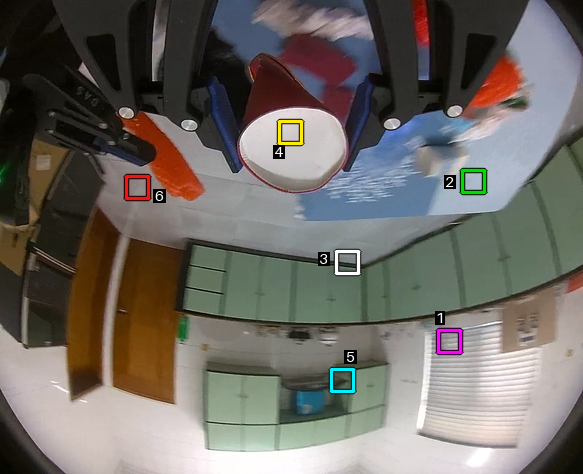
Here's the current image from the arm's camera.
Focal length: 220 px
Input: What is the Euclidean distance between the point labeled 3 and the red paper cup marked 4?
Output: Roughly 263.5 cm.
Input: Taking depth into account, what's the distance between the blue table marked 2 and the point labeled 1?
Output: Straight line: 222.9 cm.
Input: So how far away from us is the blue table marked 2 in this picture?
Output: 36.1 cm, roughly.
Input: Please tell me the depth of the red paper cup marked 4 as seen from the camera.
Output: 9.3 cm or so.
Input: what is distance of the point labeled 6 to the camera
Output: Approximately 132.3 cm.
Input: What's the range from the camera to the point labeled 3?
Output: Around 259.7 cm.
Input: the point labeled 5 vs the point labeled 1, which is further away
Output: The point labeled 5 is the farther one.
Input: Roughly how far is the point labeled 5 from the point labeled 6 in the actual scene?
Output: Straight line: 285.4 cm.
